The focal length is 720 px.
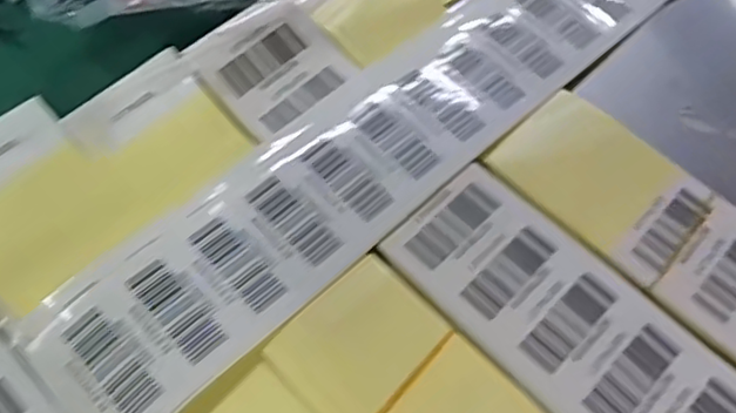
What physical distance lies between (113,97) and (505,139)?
0.495 feet

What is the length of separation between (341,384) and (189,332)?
0.171 ft

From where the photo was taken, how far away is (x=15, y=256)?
24.1cm

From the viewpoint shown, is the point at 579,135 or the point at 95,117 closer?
the point at 95,117

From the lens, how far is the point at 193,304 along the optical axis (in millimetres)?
240

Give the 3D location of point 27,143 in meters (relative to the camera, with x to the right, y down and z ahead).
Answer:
(-0.123, -0.023, 0.255)

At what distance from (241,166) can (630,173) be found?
0.494 feet

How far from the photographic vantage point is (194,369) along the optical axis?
0.23 metres

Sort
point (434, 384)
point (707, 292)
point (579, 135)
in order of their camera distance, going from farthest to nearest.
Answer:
point (579, 135), point (707, 292), point (434, 384)

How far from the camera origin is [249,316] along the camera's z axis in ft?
0.79

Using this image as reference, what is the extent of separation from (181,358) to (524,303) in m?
0.12

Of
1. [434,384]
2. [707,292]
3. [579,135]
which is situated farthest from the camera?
[579,135]

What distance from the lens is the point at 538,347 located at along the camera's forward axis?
0.792ft

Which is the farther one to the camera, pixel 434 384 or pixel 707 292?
pixel 707 292

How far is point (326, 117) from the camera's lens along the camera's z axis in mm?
280

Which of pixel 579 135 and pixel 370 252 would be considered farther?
pixel 579 135

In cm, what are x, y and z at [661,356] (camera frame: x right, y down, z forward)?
(9.7, 4.9, 24.4)

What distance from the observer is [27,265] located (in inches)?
9.48

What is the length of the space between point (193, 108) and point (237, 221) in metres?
0.05

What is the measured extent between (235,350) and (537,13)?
0.20 m

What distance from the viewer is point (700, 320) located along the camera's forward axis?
0.841ft

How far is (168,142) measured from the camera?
0.27m

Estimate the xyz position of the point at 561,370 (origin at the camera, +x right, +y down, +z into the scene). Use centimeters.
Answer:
(6.3, 5.3, 23.9)
